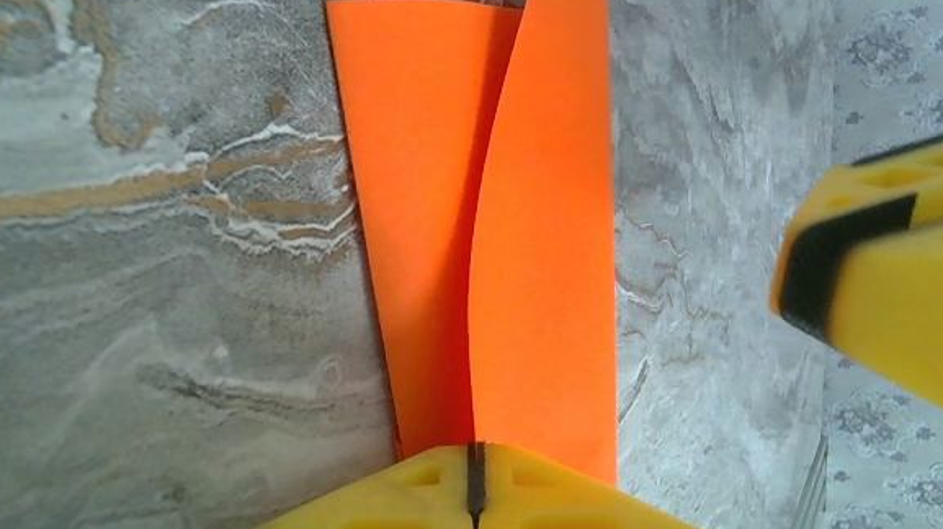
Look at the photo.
- Quick one: fingertip distance to the creased bright orange paper sheet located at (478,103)?
- 6 centimetres
